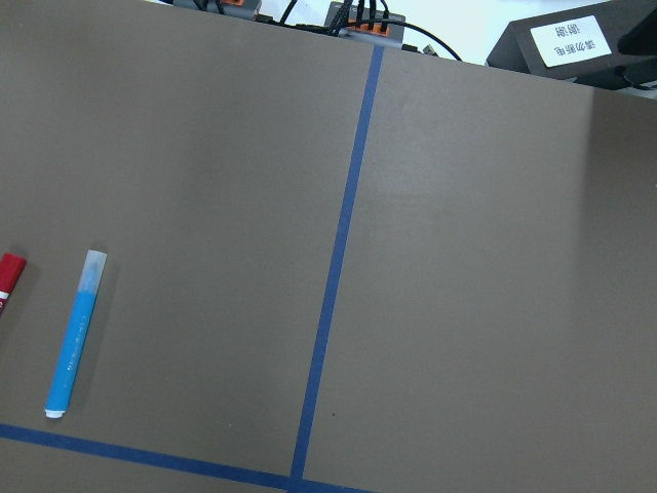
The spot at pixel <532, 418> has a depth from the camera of 39.2 cm.
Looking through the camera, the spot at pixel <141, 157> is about 42.3 cm away.
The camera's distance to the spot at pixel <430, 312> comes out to 40.7 cm.
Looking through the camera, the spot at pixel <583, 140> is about 44.9 cm away.
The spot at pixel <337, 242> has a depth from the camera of 41.6 cm.
